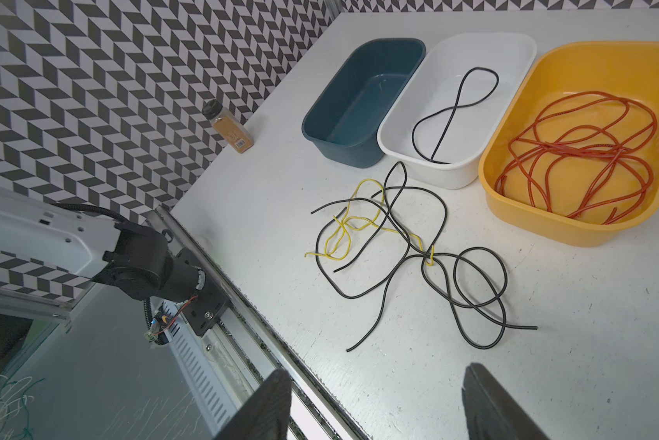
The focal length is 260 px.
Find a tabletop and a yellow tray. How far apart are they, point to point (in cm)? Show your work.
Tabletop: at (574, 335), depth: about 26.4 cm
Yellow tray: at (510, 211), depth: about 30.3 cm
Difference across the image: about 12.8 cm
Depth difference = 30.3 - 26.4 = 3.9 cm
Distance = sqrt(difference across the image^2 + depth difference^2) = sqrt(12.8^2 + 3.9^2) = 13.4 cm
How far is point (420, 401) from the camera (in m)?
0.291
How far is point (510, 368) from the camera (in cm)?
27.2
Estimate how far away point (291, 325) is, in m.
0.397
